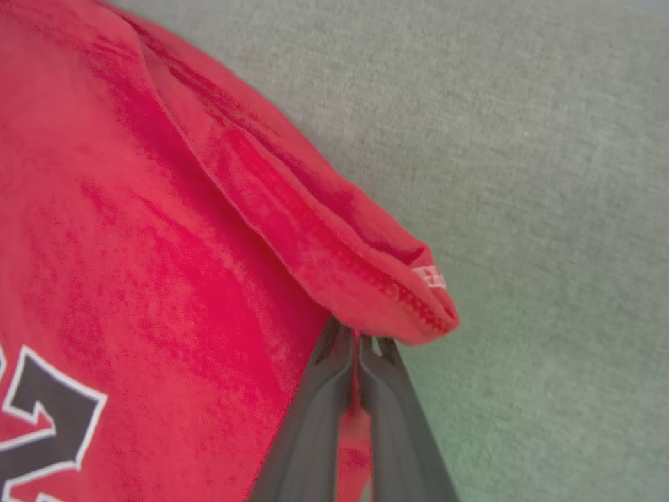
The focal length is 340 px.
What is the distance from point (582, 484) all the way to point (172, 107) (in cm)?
22.3

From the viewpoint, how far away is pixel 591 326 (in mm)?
132

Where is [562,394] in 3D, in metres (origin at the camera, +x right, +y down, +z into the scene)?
(0.090, 0.057, 0.131)

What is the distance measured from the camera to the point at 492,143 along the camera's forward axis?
13.8 cm

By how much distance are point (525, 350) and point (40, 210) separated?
20.4 cm

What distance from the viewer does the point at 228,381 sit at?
0.410 ft

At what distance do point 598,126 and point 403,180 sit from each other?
87mm

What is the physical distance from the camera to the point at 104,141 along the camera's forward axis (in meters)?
0.144

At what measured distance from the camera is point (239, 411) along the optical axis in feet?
0.405

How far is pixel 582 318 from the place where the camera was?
0.132m

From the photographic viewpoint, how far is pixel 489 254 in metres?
0.135

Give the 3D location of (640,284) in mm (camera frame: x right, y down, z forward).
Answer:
(124, 14, 132)

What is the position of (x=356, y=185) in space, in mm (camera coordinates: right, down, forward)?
(9, -26, 138)

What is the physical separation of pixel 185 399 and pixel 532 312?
0.447 feet

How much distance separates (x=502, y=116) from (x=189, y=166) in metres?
0.129

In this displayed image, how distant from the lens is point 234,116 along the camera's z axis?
0.438 ft

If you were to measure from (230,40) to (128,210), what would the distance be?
0.083 metres

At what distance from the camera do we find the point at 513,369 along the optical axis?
0.435ft
